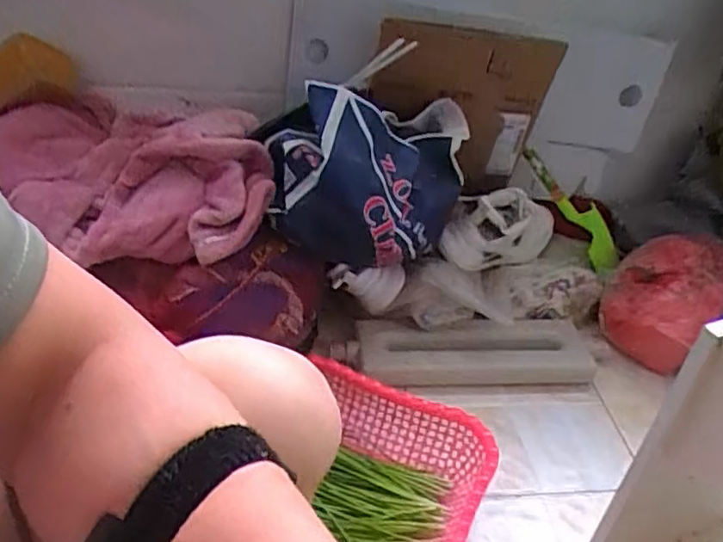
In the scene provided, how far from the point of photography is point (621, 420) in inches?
36.74

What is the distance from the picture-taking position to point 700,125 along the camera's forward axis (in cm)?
111.2

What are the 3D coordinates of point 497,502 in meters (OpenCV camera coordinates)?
(0.175, 0.297, 0.825)

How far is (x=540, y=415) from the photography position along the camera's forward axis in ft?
3.058

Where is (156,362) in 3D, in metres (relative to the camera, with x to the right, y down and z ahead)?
(-0.084, 0.037, 0.263)

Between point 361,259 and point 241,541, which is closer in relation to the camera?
point 241,541

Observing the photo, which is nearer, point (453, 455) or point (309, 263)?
point (453, 455)

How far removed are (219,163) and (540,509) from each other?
1.943ft

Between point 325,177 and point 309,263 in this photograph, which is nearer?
point 325,177

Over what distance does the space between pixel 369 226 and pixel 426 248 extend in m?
0.152

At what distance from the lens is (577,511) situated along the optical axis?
813 millimetres

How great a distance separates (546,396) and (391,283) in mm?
283

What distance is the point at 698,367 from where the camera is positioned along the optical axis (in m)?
0.546

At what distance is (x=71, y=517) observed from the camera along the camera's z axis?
0.784ft

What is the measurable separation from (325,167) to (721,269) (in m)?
0.599

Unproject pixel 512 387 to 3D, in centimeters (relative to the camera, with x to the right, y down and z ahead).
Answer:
(22.2, 17.1, 94.5)

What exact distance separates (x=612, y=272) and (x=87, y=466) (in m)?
0.910

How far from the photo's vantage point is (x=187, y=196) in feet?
2.628

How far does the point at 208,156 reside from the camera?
80.9cm

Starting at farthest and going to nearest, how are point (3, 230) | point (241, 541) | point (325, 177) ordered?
point (325, 177), point (3, 230), point (241, 541)

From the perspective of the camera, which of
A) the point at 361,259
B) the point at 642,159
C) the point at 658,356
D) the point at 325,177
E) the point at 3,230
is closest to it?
the point at 3,230

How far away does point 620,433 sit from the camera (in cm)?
92.8

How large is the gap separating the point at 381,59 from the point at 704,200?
0.565 metres
